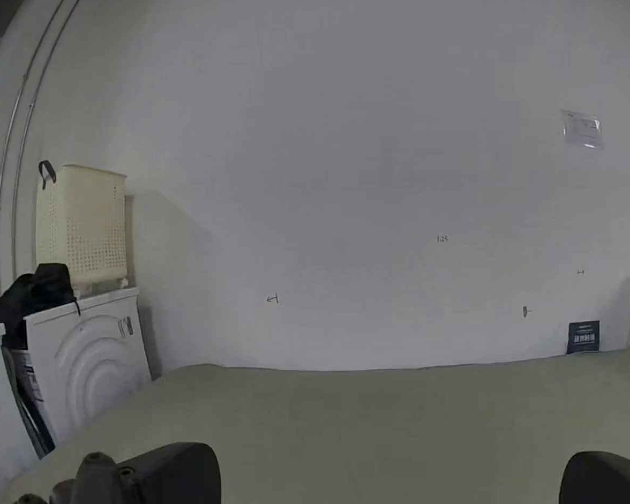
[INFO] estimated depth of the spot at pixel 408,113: 1049 mm
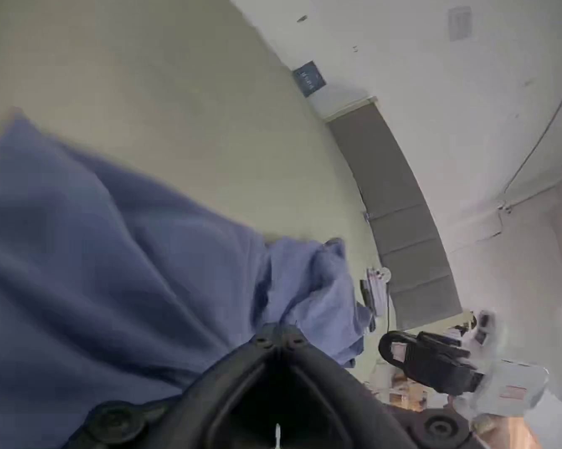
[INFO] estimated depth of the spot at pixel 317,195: 505 mm
